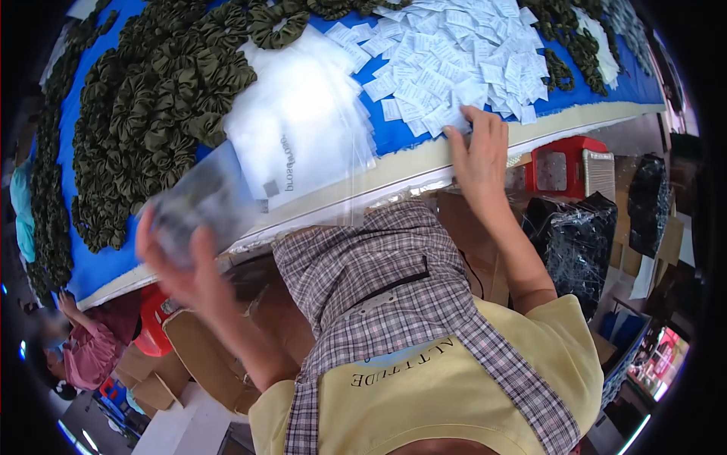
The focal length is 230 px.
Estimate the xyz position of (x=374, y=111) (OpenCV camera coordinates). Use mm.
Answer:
(28, -159, 305)

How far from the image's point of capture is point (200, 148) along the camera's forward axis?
315 millimetres

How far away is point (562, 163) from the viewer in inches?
40.13

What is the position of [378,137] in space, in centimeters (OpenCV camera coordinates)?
(3.3, -12.0, 31.3)

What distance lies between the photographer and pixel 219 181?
20.6 cm

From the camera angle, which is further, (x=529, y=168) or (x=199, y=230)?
(x=529, y=168)

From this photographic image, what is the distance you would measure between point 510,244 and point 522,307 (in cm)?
16.0

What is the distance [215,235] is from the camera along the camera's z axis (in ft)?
0.68

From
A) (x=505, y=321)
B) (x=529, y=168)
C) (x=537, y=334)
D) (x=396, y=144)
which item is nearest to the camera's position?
(x=537, y=334)

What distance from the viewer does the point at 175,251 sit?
18.1cm

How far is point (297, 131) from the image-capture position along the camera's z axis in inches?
12.12

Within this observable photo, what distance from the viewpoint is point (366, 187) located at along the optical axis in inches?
12.79

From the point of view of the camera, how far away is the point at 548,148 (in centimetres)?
103.1

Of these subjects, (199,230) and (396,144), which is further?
(396,144)

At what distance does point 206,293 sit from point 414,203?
434 mm

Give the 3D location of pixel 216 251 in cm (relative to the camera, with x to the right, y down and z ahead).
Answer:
(-14.6, 3.0, 21.3)

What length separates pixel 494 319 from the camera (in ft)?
0.72

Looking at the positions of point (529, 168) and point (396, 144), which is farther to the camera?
point (529, 168)

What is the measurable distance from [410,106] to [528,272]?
313 mm

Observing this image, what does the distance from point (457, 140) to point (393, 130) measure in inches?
3.60

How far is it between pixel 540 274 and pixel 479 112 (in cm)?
26.7

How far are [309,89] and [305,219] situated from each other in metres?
0.19

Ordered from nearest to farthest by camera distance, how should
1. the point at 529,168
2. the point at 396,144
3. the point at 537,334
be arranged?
the point at 537,334
the point at 396,144
the point at 529,168
